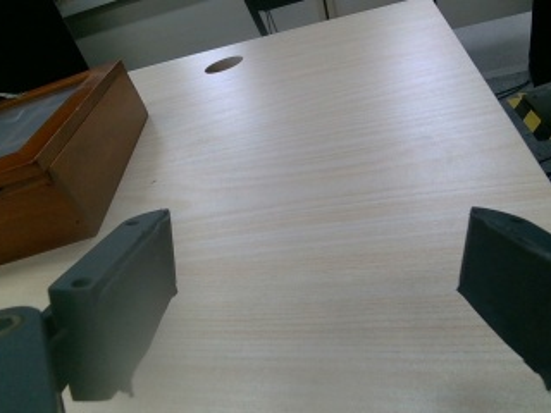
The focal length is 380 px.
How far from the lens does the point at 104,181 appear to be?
0.884 feet

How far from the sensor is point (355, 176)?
0.213m

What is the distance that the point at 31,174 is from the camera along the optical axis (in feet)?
0.701

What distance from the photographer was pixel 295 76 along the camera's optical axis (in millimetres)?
358

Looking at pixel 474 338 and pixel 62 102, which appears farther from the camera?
pixel 62 102

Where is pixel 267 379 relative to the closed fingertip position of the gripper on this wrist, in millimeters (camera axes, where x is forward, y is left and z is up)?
(25, 14, -57)

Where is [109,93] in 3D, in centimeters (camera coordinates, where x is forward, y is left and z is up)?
(31.5, 13.9, 9.4)

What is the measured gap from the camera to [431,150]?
21.1 cm

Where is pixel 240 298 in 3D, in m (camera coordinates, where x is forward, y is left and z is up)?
(0.170, 0.016, -0.042)

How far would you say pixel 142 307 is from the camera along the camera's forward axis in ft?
0.268

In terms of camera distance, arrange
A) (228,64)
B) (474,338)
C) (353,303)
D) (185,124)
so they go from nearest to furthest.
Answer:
(474,338) < (353,303) < (185,124) < (228,64)

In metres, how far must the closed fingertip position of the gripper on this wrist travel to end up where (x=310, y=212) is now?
0.089

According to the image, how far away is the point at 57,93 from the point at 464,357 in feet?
1.203

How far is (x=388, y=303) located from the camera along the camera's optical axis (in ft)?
0.479

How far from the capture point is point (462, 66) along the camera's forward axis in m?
0.278

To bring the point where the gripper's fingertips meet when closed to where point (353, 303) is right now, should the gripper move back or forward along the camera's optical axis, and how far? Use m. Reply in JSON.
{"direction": "forward", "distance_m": 0.038}

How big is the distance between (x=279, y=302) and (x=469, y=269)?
3.40 inches

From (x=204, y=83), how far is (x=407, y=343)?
14.45 inches

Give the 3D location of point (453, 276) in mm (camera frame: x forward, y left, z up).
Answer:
(146, -71, -28)

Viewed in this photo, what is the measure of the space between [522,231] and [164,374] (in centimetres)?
13.6

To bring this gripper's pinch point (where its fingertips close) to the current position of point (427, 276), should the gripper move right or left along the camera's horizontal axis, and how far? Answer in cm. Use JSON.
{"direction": "right", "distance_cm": 5.0}

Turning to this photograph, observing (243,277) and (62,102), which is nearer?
(243,277)

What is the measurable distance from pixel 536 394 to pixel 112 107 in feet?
1.075

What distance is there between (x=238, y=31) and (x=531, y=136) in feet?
3.781

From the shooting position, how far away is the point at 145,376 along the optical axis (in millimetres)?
153

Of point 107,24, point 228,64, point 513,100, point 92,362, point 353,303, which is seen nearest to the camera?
point 92,362

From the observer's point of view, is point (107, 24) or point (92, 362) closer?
point (92, 362)
